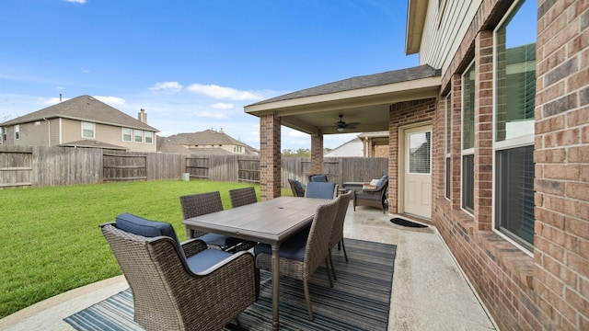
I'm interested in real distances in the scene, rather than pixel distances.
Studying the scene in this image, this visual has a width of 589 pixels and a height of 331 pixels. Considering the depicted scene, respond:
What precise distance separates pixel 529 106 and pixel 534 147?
447mm

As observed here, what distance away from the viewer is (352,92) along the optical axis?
5043 mm

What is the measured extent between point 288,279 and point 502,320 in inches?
79.3

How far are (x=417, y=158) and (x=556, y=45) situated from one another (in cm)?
468

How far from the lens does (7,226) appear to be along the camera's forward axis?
15.5 ft

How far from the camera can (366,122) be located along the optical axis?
880 centimetres

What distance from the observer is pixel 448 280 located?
2.73 m

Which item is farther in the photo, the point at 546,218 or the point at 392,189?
the point at 392,189

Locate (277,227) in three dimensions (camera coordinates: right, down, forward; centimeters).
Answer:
(-17, 61, 229)

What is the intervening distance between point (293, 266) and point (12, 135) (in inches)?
1003

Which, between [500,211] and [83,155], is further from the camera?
[83,155]

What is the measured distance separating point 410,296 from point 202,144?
34269 mm

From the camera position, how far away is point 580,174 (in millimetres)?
1040

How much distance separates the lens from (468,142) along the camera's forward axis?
3123 mm

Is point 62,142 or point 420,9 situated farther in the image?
point 62,142

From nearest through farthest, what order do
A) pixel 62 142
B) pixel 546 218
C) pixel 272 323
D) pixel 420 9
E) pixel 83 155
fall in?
pixel 546 218
pixel 272 323
pixel 420 9
pixel 83 155
pixel 62 142

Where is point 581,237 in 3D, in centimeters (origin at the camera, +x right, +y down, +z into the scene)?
(127, 32, 103)

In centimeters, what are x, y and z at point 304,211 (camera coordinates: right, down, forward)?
(13, 61, 302)

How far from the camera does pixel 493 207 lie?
2.25 m

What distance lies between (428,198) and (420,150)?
113cm

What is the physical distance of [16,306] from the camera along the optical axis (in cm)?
227

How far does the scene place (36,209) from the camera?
6230 millimetres

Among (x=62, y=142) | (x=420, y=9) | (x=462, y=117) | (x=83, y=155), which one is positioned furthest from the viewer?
(x=62, y=142)
